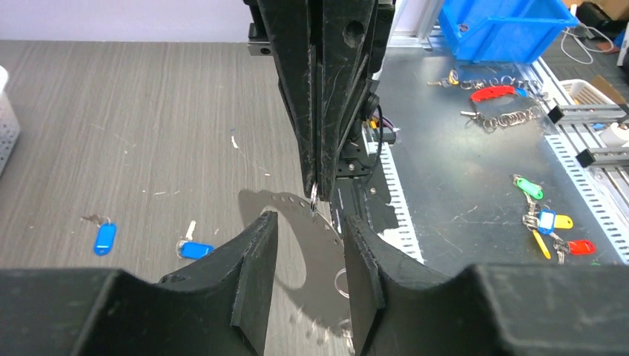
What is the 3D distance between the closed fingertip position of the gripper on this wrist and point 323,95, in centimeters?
5.6

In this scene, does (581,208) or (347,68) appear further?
(581,208)

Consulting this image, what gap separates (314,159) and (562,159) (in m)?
0.672

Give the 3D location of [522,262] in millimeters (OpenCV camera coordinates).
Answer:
(325, 129, 495)

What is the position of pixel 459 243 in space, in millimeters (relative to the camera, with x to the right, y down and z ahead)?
(229, 100, 503)

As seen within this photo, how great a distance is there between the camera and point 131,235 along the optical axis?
0.463m

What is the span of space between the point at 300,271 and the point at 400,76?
0.480 meters

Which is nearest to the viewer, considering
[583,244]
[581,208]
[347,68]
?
[347,68]

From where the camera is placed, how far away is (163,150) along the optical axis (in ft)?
1.786

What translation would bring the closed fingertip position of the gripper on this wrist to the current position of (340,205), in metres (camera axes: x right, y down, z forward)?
(0.044, 0.024, 0.372)

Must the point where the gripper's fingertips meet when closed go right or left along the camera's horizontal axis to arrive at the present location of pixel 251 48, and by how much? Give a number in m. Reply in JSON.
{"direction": "left", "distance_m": 0.034}

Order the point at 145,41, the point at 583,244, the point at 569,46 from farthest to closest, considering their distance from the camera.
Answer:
the point at 569,46
the point at 145,41
the point at 583,244

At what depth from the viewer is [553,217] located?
1.750 feet

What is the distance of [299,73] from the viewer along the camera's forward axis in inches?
5.32

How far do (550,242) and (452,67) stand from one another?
42.6 centimetres

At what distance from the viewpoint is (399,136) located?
24.02 inches

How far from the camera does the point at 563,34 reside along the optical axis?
7.800ft

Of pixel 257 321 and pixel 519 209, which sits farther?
pixel 519 209

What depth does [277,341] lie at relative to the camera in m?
0.409

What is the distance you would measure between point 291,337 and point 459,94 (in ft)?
1.918

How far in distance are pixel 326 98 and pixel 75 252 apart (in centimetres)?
47.6

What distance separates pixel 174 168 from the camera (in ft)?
1.735

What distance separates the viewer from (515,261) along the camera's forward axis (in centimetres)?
49.5

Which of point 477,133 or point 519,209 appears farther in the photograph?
point 477,133

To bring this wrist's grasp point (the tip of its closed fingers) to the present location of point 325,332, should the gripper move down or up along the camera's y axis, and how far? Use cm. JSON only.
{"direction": "down", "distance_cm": 18.3}

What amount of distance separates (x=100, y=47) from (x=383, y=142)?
62.0 cm

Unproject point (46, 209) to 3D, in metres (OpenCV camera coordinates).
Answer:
(-0.398, 0.044, 0.470)
